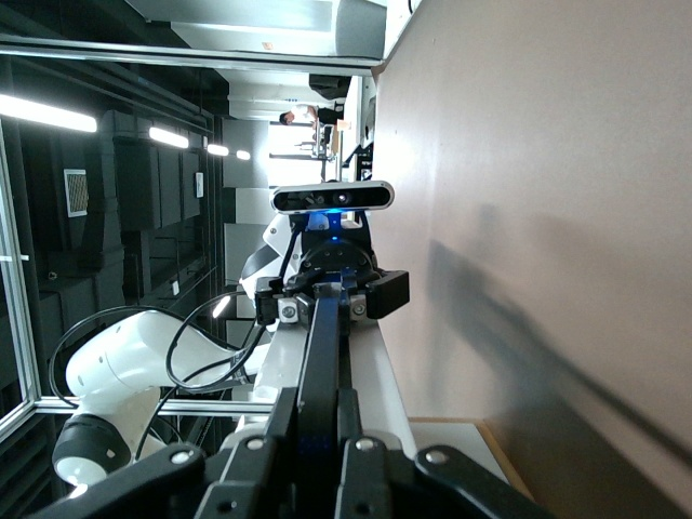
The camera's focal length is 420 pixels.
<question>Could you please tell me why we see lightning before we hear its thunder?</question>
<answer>Light travels much faster than sound, so the flash reaches us first.</answer>
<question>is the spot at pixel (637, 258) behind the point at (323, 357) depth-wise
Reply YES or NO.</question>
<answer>YES</answer>
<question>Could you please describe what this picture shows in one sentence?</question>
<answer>The picture, turned sideways, shows robotic equipment with black and white parts beside a broad, plain beige surface, with an indoor workspace and a person in the background.</answer>
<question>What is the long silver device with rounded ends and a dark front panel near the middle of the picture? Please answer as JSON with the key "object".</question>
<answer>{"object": "camera"}</answer>
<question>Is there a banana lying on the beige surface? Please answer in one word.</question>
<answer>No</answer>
